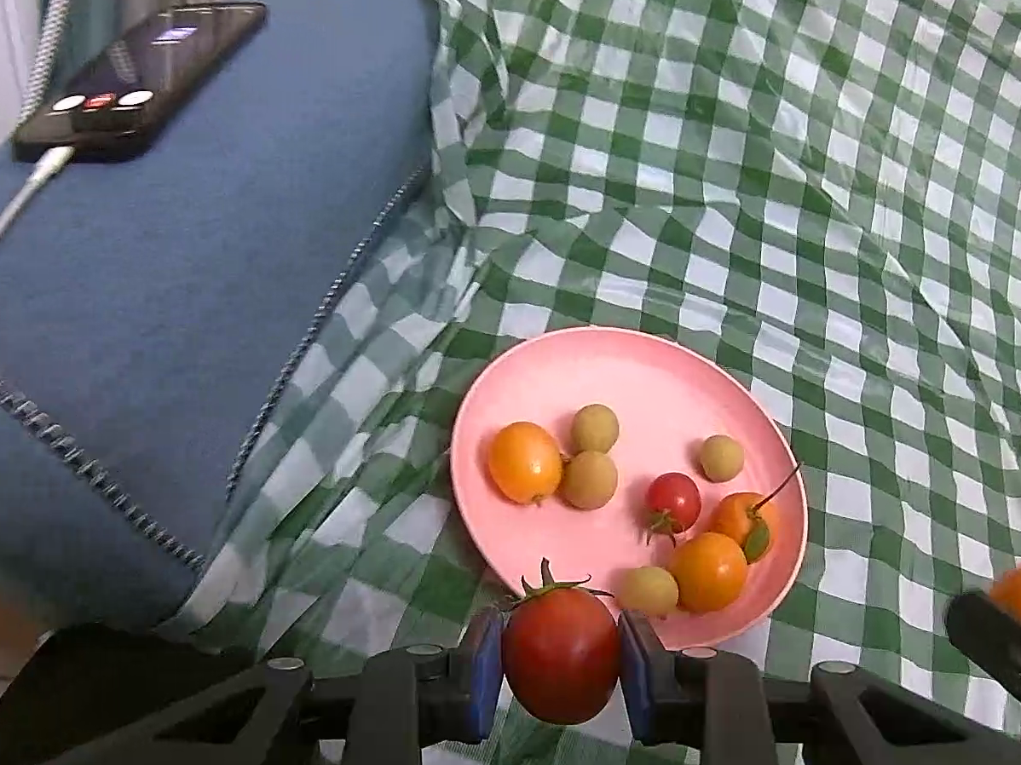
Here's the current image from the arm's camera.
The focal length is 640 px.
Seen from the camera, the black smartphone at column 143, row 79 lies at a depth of 19.5cm.
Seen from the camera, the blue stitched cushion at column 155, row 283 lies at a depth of 18.5cm.
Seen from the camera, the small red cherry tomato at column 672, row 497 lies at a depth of 31.4cm.
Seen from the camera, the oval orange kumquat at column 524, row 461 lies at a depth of 30.3cm.
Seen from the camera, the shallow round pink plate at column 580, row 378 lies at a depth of 36.6cm.
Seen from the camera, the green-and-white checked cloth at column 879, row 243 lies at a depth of 51.7cm.
